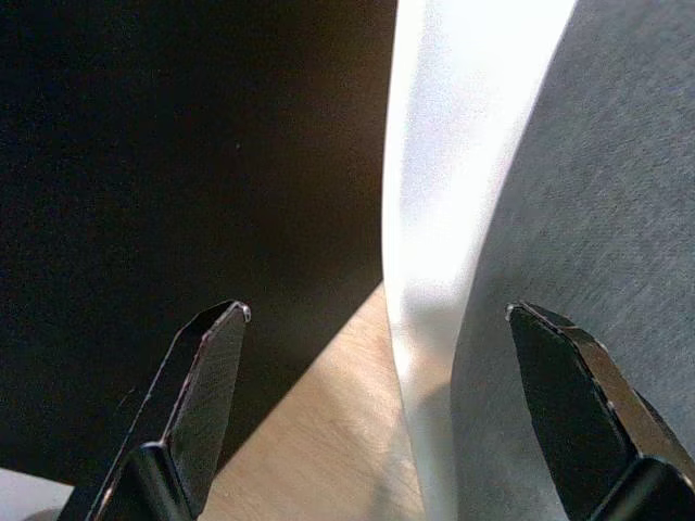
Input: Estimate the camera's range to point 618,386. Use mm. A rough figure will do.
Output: 76 millimetres
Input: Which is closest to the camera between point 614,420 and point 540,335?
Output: point 614,420
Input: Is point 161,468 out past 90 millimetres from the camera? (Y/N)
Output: N
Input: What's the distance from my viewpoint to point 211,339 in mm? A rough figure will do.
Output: 87 millimetres
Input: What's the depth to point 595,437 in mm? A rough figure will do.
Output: 75 millimetres
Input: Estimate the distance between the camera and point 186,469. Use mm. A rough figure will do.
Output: 73 millimetres
